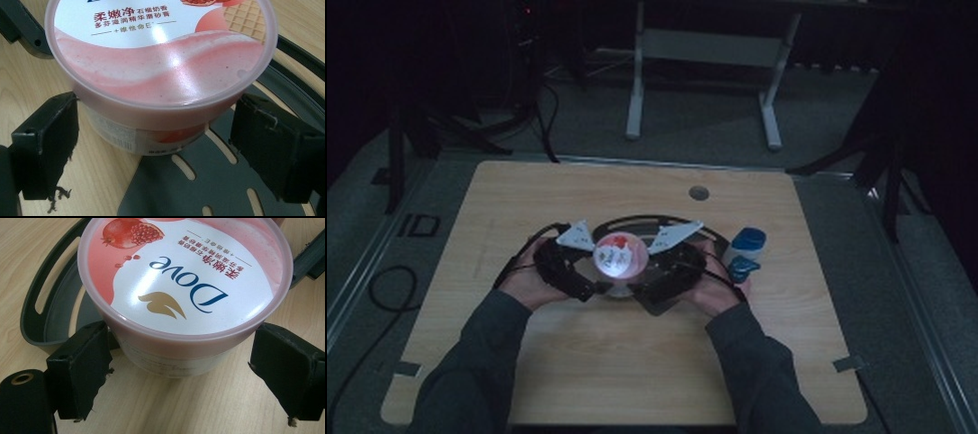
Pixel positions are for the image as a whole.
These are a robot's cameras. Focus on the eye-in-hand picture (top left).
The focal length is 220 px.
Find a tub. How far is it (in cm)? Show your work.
Location: (162, 45)
Edges: (60, 65), (267, 65)
Span in pixels = 267 - 60 = 207 px
True span ~ 6.6 cm
Depth = focal length * true span / span in pixels = 220 * 6.6 / 207 = 7.0 cm
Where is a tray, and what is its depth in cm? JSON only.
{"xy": [222, 186], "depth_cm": 17.7}
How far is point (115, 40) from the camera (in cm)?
7.2
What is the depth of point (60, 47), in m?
0.072
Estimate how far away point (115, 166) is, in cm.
18.5
